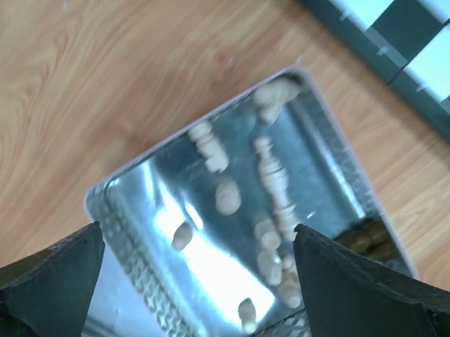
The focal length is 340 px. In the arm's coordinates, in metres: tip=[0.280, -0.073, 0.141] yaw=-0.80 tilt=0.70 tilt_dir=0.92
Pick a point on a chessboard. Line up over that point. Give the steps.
Chessboard: at (443, 47)
Where the gripper would land: (218, 183)
Gap right in the picture ≈ 0.149 m
Gap up in the picture ≈ 0.099 m
Picture right, in the arm's axes = (cos(yaw), sin(yaw)) = (cos(-0.80), sin(-0.80)) = (0.697, -0.717)
Picture up, in the arm's axes = (-sin(yaw), cos(yaw)) = (0.717, 0.697)
Move = gap right * picture right + gap up * picture up = 0.149 * (0.697, -0.717) + 0.099 * (0.717, 0.697) = (0.175, -0.038) m
Target = tip + move = (0.280, -0.073) + (0.175, -0.038) = (0.455, -0.111) m
Length of the move = sqrt(0.175^2 + (-0.038)^2) = 0.179 m
Lined up before the move (within 0.02 m)? 0.179 >= 0.02, so no
